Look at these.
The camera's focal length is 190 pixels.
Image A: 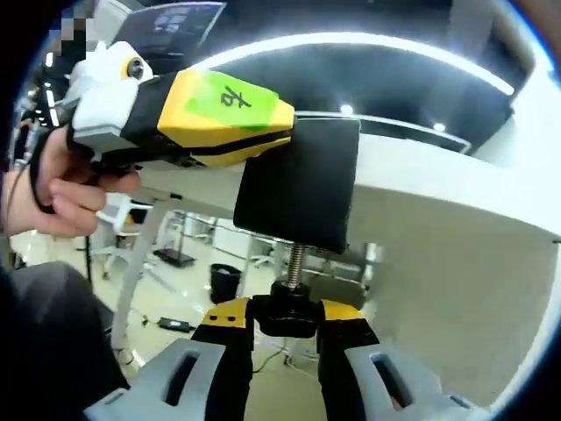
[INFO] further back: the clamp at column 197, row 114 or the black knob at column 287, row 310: the black knob
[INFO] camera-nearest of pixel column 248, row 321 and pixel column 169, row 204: pixel column 248, row 321
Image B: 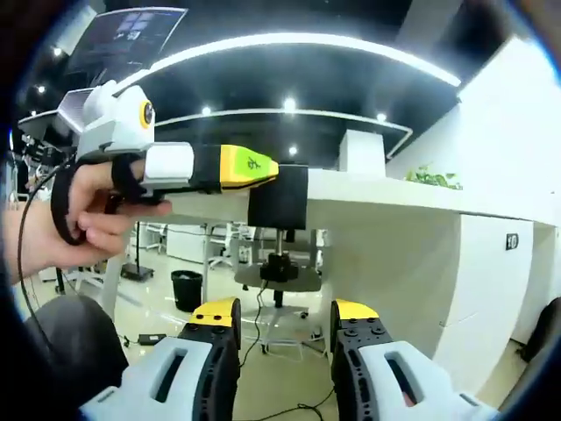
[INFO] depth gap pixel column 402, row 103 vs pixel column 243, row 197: 213.9 cm
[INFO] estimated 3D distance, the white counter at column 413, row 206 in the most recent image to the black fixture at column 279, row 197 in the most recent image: 13.2 cm
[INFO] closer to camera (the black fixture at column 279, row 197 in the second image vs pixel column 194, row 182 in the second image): pixel column 194, row 182 in the second image
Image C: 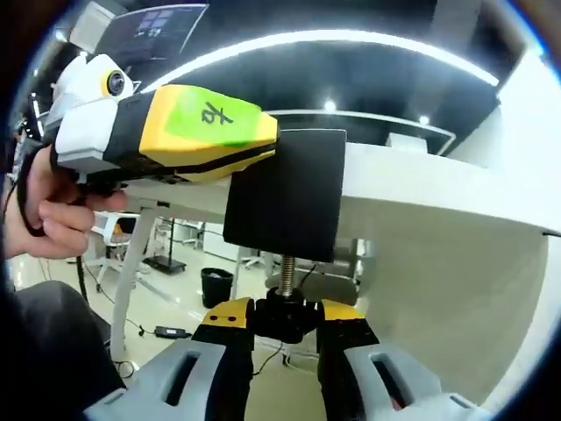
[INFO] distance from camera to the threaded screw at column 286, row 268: 9.0 cm
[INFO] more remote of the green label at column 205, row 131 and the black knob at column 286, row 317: the black knob
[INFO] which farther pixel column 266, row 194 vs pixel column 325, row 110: pixel column 325, row 110
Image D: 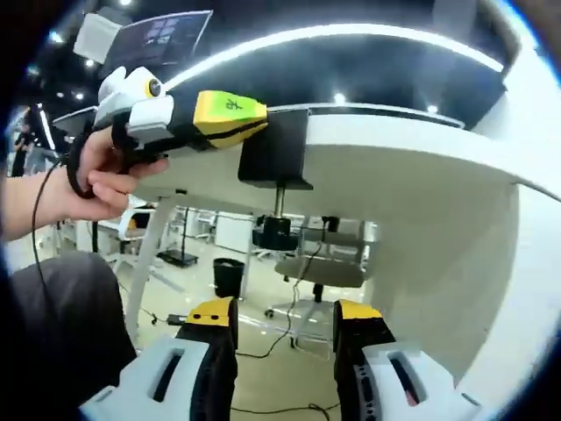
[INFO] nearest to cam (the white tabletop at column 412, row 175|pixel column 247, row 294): the white tabletop at column 412, row 175
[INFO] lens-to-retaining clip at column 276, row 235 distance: 13.1 cm
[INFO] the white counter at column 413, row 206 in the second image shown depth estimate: 15.5 cm
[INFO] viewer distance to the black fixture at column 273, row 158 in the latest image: 12.0 cm
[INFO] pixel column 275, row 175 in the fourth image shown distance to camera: 11.9 cm
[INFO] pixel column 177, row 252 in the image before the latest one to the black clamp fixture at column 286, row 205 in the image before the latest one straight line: 291.1 cm
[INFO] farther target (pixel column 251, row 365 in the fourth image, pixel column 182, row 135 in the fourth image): pixel column 251, row 365 in the fourth image
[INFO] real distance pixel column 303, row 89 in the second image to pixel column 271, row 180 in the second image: 296.7 cm
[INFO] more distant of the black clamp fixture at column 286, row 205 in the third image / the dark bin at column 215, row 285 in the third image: the dark bin
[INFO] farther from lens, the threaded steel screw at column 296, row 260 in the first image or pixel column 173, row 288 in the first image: pixel column 173, row 288 in the first image
